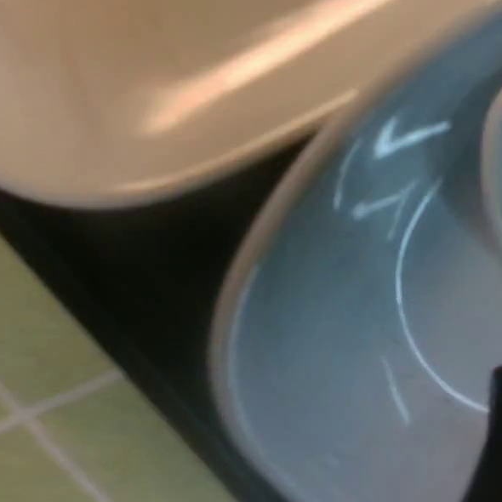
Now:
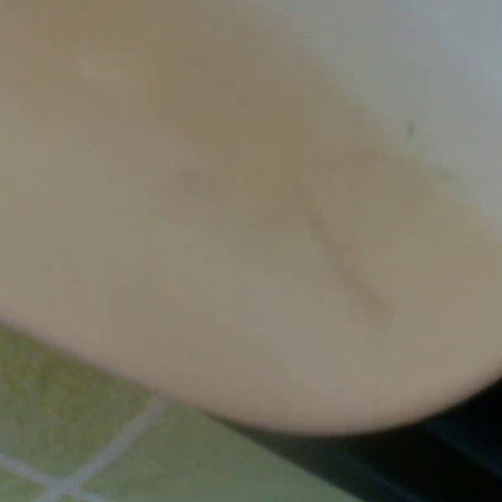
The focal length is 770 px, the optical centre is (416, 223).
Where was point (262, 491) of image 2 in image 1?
[16, 318]
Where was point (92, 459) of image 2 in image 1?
out of view
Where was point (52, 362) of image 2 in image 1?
out of view
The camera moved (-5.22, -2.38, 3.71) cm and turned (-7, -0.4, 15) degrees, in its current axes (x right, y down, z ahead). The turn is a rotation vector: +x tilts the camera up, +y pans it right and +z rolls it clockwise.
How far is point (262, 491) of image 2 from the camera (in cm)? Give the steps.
In image 1: (16, 318)
Lens distortion: small
Without the rotation = (16, 318) rotated by (7, 0.4, -15) degrees = (54, 322)
Disparity in x = 54 - 262 = -208 px
Pixels from centre = 54 - 416 = -362 px
Depth = (focal length * move right - pixels from centre * move ahead) / disparity = (770 * (-5.22) - (-362) * 3.71) / (-208) = (-4019.4 - (-1343.02)) / (-208) = -2676.38 / (-208) = 12.9 cm
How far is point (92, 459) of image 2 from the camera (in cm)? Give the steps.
In image 1: out of view, so can't triangulate
Depth ≈ 12.0 cm
